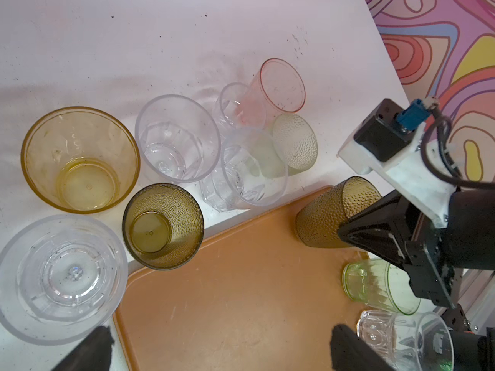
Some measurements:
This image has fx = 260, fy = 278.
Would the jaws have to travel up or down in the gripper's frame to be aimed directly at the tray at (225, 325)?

down

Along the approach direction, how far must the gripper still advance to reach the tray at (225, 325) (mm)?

151

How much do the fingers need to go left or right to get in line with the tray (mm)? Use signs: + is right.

+8

